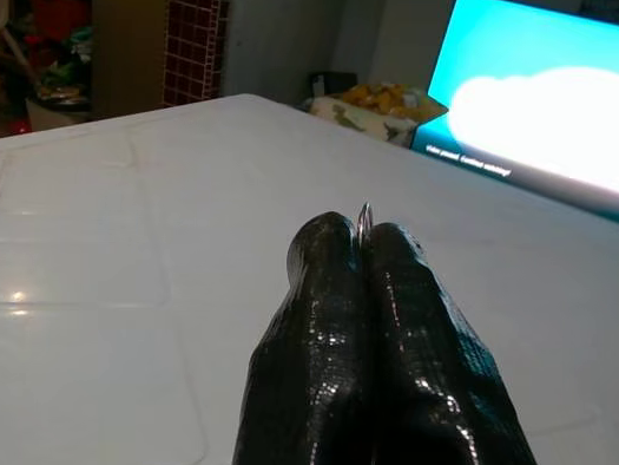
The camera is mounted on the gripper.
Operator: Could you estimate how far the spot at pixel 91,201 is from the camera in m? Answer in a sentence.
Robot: In camera coordinates, the spot at pixel 91,201 has a depth of 0.400 m.
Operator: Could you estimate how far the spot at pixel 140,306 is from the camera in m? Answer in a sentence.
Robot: In camera coordinates, the spot at pixel 140,306 has a depth of 0.294 m.
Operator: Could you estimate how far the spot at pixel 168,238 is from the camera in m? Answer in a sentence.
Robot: In camera coordinates, the spot at pixel 168,238 has a depth of 0.370 m.
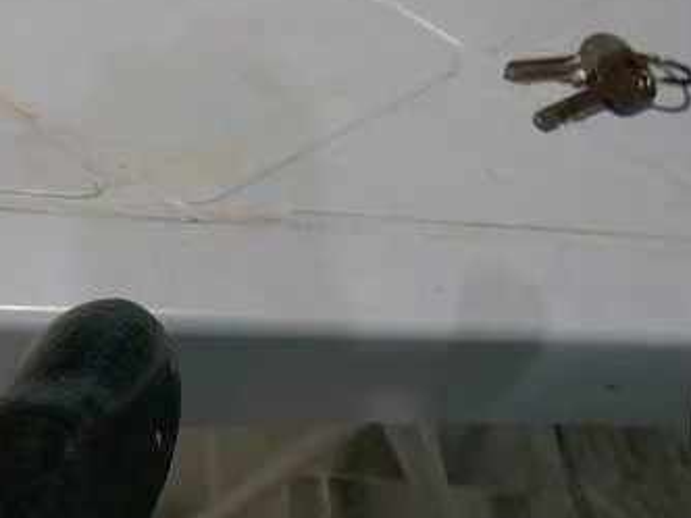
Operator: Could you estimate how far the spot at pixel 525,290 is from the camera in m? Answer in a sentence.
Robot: In camera coordinates, the spot at pixel 525,290 has a depth of 0.208 m.
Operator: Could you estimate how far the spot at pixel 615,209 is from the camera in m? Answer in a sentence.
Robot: In camera coordinates, the spot at pixel 615,209 has a depth of 0.235 m.
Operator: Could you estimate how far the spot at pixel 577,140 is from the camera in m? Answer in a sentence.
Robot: In camera coordinates, the spot at pixel 577,140 has a depth of 0.251 m.
